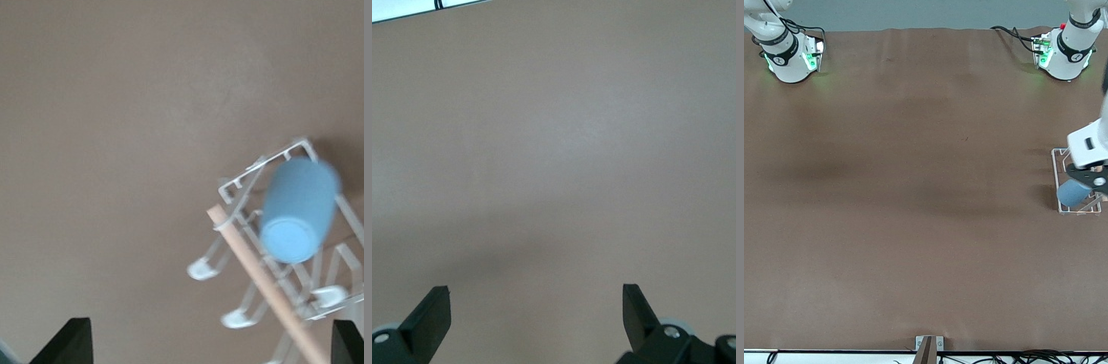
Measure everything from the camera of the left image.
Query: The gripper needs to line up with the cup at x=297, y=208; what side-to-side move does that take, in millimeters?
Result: From here, 64 millimeters to the right.
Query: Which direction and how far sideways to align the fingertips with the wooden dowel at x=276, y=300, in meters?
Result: Probably 0.046 meters to the right.
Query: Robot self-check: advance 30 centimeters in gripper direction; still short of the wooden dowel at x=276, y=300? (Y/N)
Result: N.
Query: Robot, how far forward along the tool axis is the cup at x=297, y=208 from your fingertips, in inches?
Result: Around 8.1 inches to go.
